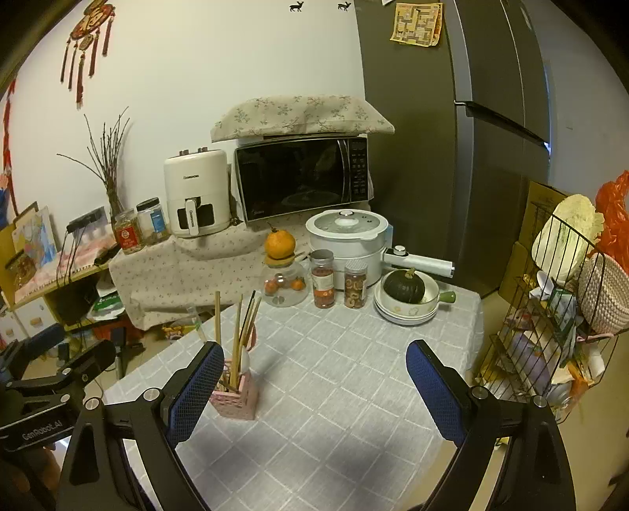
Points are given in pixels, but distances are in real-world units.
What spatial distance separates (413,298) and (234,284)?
0.611 m

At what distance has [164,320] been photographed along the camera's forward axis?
78.1 cm

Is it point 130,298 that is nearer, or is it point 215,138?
point 215,138

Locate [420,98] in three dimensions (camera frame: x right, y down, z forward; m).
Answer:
(0.366, -0.622, 0.618)

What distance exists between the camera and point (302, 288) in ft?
2.187

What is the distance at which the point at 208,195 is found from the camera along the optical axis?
0.708 meters

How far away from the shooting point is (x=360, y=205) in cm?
91.8

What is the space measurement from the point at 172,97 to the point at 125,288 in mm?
799

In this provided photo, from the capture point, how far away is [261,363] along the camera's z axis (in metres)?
0.488

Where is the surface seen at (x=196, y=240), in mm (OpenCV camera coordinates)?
(-411, -123, 753)

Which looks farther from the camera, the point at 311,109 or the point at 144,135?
the point at 144,135

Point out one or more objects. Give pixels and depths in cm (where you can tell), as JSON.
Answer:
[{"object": "pink perforated holder", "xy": [236, 398], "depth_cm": 33.0}, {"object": "white cooker", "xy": [348, 239], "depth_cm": 58.6}, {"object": "wire rack", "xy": [551, 334]}, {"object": "grey checked tablecloth", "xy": [335, 393], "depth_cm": 41.8}, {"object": "microwave", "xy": [302, 177], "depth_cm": 72.7}, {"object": "green squash", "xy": [403, 287], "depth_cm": 52.6}]

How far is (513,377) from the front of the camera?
0.429 meters

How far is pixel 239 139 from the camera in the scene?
0.620 m

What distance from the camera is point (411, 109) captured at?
0.689m

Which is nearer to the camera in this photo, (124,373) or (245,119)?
(245,119)

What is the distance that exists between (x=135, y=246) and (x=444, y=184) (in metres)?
1.091

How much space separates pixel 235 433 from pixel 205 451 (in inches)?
2.75
